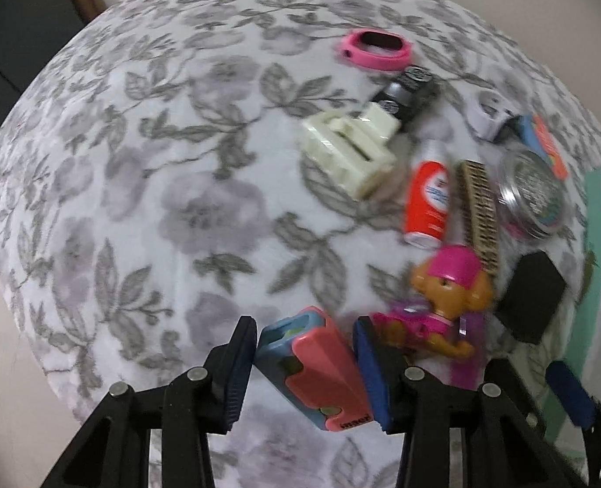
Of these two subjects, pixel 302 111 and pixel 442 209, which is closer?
pixel 442 209

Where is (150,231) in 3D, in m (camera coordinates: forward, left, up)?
(0.161, 0.100, 0.009)

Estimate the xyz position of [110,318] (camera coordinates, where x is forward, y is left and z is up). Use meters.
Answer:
(0.147, 0.131, -0.050)

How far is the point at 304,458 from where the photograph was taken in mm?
126

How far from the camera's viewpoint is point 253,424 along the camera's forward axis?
13.2 cm

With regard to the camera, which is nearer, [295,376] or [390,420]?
[390,420]

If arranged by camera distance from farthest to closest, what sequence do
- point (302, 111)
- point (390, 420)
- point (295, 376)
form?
point (302, 111)
point (295, 376)
point (390, 420)

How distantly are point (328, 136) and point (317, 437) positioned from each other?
0.573ft

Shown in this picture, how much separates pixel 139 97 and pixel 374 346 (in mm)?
268

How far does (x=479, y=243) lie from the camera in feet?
0.467

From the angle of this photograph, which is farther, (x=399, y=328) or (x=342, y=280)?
(x=342, y=280)

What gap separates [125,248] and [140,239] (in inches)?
0.58

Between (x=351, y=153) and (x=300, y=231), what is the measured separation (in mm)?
54

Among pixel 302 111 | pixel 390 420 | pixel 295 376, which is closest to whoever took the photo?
pixel 390 420

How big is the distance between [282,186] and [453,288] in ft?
0.379

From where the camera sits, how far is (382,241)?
157 mm

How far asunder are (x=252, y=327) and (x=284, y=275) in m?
0.047

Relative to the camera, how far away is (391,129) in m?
0.145

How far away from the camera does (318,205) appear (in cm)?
16.3

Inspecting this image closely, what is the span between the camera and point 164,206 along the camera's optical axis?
6.47 inches

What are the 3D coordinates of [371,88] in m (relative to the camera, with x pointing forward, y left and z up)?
(0.187, -0.057, 0.126)

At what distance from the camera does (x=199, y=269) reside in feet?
0.507

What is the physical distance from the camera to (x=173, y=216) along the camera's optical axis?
16.3 cm
